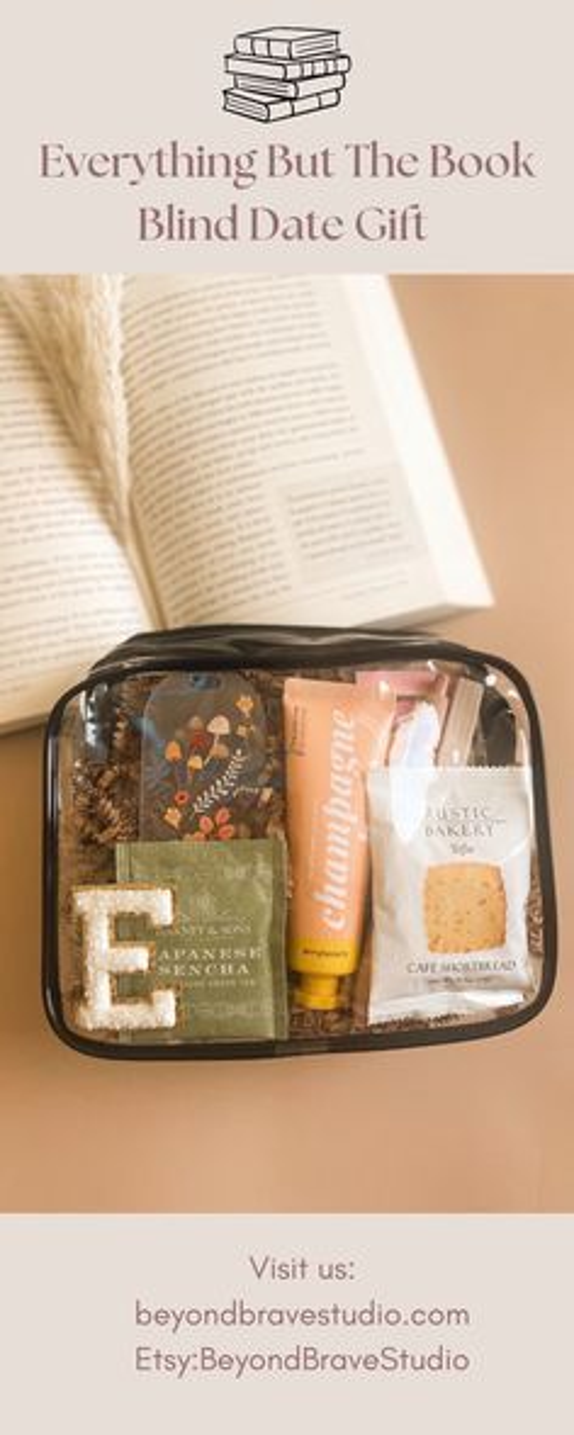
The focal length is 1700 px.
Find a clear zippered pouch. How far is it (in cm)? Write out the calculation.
Location: (293, 845)
Edge pixels: (44, 864), (546, 830)
Apparent size = sqrt((546 - 44)^2 + (864 - 830)^2) = 503 px
Actual size ≈ 20.1 cm
Distance = focal length * actual size / apparent size = 1700 * 20.1 / 503 = 67.9 cm
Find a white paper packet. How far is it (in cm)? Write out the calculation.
Location: (448, 888)
Edge pixels: (441, 1015), (458, 767)
Apparent size = sqrt((458 - 441)^2 + (1015 - 767)^2) = 249 px
Actual size ≈ 9.9 cm
Distance = focal length * actual size / apparent size = 1700 * 9.9 / 249 = 67.6 cm
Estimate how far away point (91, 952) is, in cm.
67.0
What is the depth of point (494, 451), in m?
0.778
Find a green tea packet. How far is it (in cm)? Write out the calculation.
Location: (215, 935)
Edge pixels: (193, 842), (239, 1039)
Apparent size = sqrt((239 - 193)^2 + (1039 - 842)^2) = 202 px
Actual size ≈ 8.0 cm
Distance = focal length * actual size / apparent size = 1700 * 8.0 / 202 = 67.3 cm
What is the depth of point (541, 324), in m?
0.784
